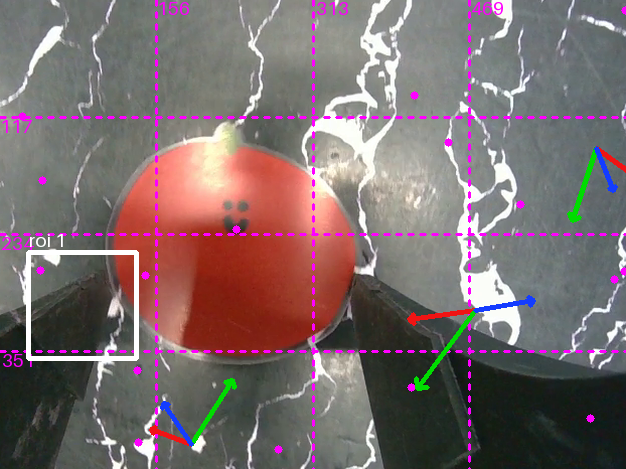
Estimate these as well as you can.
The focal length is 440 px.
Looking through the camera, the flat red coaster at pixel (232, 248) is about 15 centimetres away.
